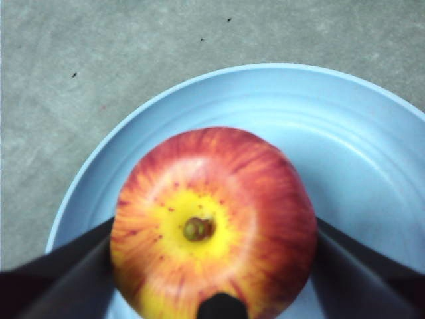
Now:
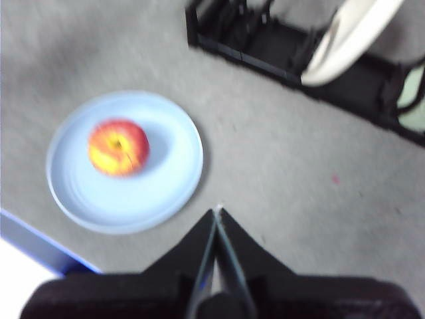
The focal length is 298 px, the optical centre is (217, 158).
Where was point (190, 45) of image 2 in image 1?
out of view
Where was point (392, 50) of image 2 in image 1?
out of view
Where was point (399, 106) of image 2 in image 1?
out of view
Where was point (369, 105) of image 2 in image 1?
out of view
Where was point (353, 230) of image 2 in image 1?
out of view
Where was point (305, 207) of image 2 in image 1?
out of view
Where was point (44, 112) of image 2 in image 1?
[79, 93]
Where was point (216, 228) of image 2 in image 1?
on the gripper
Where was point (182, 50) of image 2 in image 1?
out of view
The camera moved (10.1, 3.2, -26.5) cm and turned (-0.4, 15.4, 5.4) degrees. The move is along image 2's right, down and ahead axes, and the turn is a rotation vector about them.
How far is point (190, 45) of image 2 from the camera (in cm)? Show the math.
Same point in image 1: out of view, so can't triangulate
Estimated depth ≈ 50.0 cm
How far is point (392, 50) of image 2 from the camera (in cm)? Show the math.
Same point in image 1: out of view, so can't triangulate
Estimated depth ≈ 50.9 cm
